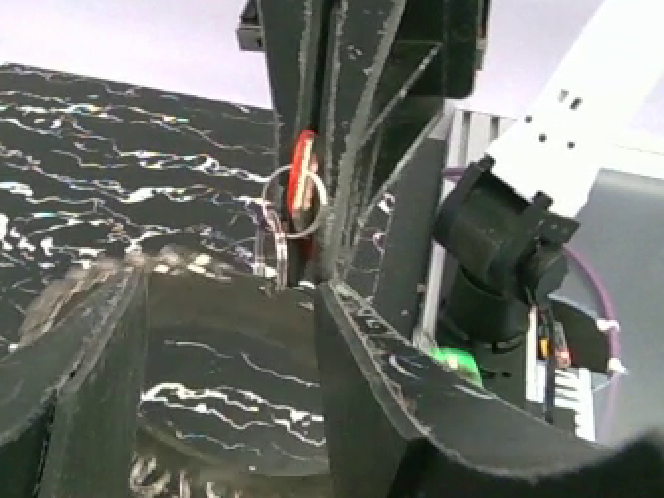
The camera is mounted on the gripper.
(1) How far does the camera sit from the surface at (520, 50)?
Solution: 81.2cm
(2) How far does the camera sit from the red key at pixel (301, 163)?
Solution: 18.3cm
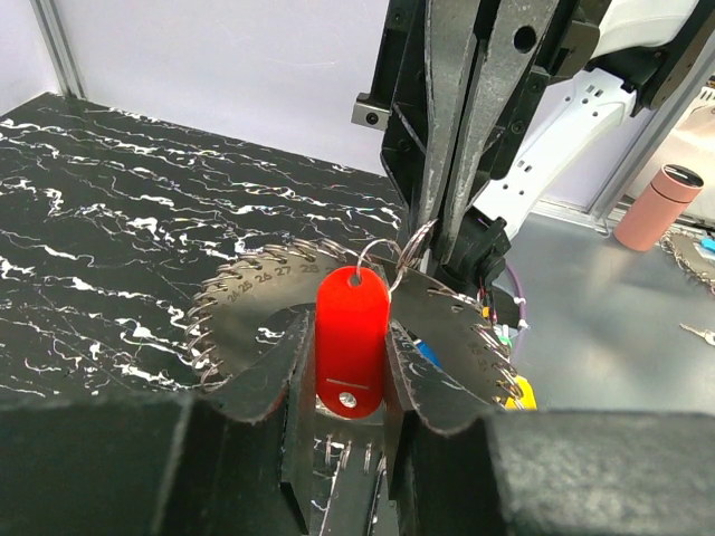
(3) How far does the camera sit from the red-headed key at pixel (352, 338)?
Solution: 12.9cm
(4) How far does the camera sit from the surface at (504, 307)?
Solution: 59.2cm
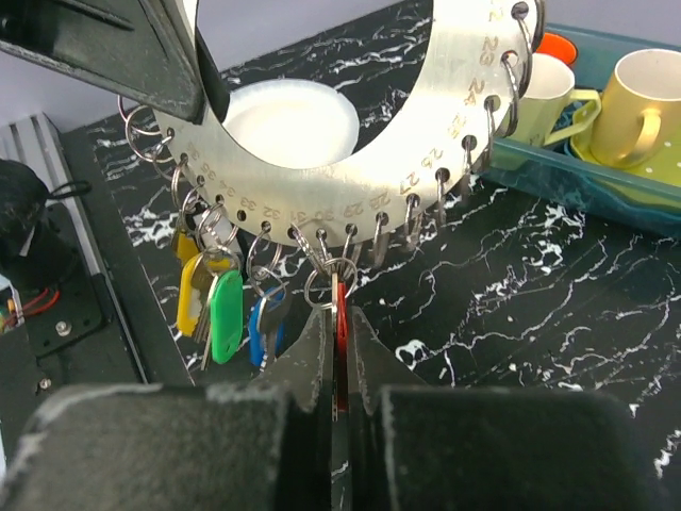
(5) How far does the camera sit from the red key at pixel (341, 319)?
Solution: 11.9cm
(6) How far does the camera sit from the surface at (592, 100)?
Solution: 42.7cm
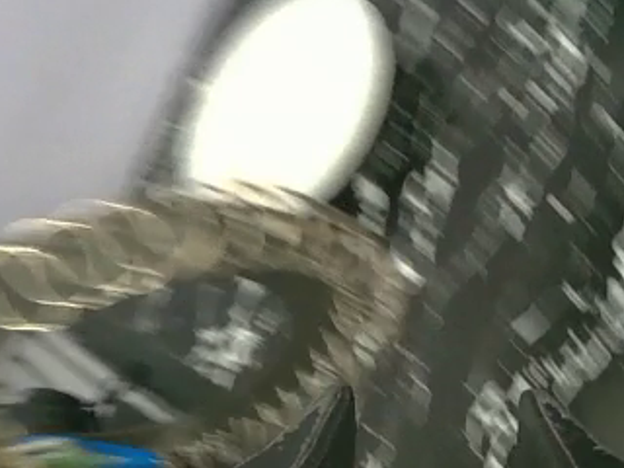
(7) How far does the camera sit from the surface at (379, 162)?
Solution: 56.1cm
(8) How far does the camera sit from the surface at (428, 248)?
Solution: 49.9cm
